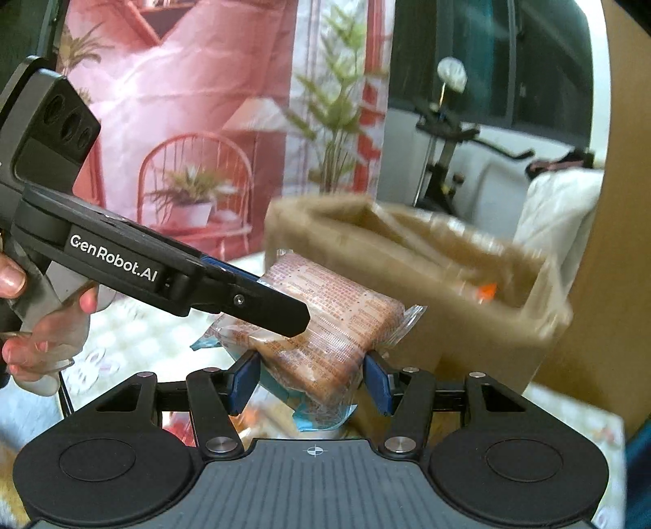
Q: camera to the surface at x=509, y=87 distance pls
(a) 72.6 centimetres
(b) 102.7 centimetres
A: b
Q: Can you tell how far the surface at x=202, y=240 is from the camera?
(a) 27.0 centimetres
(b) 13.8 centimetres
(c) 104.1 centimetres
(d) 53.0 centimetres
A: c
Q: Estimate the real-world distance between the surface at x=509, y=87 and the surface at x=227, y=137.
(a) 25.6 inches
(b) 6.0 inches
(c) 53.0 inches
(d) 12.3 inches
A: c
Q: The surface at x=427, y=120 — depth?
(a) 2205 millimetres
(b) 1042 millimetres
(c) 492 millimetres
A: b
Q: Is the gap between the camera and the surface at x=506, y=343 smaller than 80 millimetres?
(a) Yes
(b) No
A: b
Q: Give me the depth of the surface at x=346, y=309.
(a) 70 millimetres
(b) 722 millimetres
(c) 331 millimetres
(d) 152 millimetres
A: d
